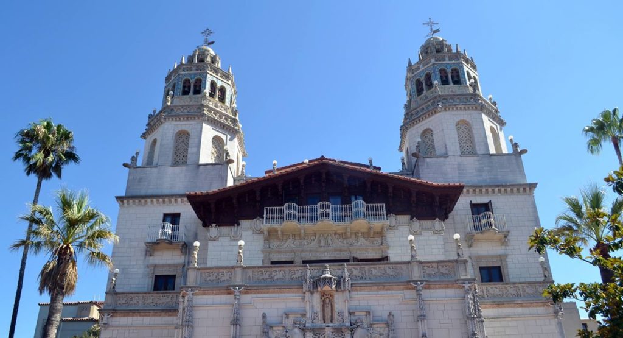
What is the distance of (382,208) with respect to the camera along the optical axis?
25953 millimetres

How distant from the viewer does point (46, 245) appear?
73.6 ft

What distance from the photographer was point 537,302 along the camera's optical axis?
2409 cm

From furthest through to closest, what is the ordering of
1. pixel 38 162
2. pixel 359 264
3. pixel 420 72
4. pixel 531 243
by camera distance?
pixel 420 72 > pixel 38 162 > pixel 359 264 > pixel 531 243

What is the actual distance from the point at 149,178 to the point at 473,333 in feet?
62.9

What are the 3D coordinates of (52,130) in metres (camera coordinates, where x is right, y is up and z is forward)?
(-13.88, 2.08, 27.84)

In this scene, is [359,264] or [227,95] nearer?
[359,264]

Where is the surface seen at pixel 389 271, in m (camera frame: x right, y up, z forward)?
(3.35, -4.38, 22.30)

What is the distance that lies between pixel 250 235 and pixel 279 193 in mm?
2568

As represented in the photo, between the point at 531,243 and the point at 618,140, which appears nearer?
the point at 531,243

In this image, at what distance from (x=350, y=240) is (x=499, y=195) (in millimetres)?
8975

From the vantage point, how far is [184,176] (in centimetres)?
2983

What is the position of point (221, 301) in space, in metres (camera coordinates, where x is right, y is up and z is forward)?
(-3.76, -5.49, 21.67)

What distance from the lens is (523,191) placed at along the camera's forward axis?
28.3 m

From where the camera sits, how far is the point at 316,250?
25.6 meters

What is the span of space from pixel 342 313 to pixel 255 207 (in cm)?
787

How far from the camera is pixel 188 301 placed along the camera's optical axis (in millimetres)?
21484

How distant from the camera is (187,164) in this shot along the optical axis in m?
30.5

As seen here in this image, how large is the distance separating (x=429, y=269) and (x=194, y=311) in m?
10.0

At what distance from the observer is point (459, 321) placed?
2086 centimetres

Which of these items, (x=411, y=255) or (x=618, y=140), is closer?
(x=411, y=255)

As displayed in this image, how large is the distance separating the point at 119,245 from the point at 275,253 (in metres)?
8.57

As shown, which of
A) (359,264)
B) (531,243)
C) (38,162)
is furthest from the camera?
(38,162)
